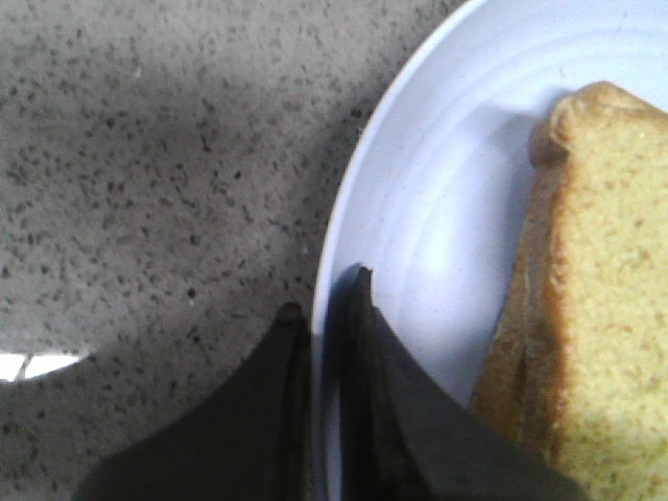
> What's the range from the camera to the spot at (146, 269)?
about 125 millimeters
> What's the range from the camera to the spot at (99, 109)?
about 125 millimeters
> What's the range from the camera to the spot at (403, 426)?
about 67 millimeters
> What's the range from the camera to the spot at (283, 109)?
about 137 millimeters
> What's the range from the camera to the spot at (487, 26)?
about 126 millimeters
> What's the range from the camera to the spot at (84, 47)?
about 125 millimeters
